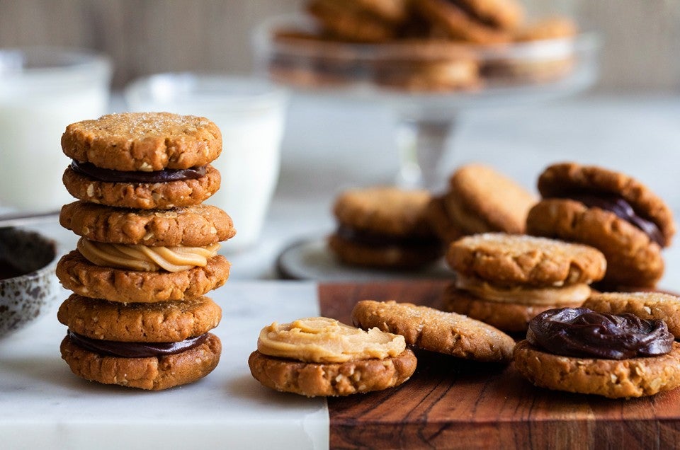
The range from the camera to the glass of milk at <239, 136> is 72.9 centimeters.
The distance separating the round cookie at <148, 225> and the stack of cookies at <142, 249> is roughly 1.0 centimeters.
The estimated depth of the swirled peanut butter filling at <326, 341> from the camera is 49.6 centimeters.
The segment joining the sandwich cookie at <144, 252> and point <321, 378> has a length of 7.7 centimeters.
